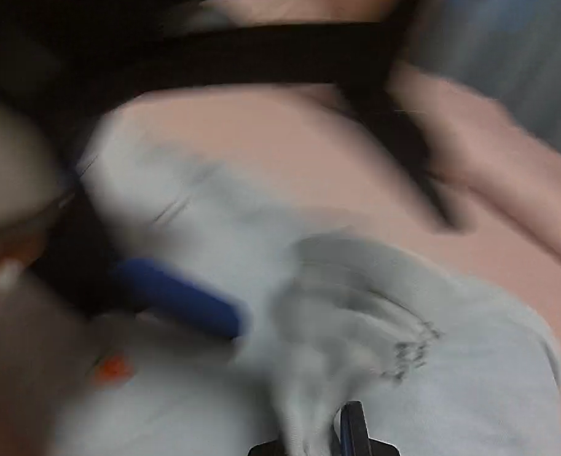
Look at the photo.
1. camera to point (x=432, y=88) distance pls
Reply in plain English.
93.8 cm.
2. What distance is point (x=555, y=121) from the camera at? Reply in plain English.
Close to 100.4 cm.
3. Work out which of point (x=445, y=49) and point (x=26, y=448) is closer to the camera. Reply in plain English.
That would be point (x=26, y=448).
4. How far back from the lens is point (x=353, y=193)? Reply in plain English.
Approximately 34.4 cm.
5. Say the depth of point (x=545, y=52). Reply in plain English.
It's roughly 95.1 cm from the lens.
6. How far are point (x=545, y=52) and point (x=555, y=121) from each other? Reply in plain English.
25.0 cm
